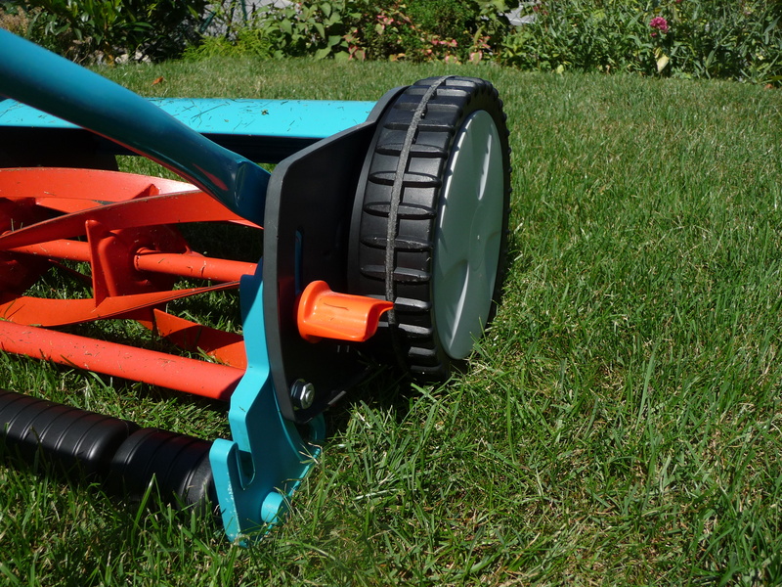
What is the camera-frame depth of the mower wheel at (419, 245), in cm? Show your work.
Opposite edges: (456, 76), (414, 375)
True span across the line of sight ≈ 21.4 cm
Span in pixels = sqrt((456 - 414)^2 + (375 - 76)^2) = 302 px
Focal length ≈ 630 px
Depth = focal length * true span / span in pixels = 630 * 21.4 / 302 = 44.6 cm
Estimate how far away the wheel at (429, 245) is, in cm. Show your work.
Opposite edges: (455, 75), (413, 375)
True span across the line of sight ≈ 21.4 cm
Span in pixels = sqrt((455 - 413)^2 + (375 - 75)^2) = 303 px
Depth = focal length * true span / span in pixels = 630 * 21.4 / 303 = 44.5 cm
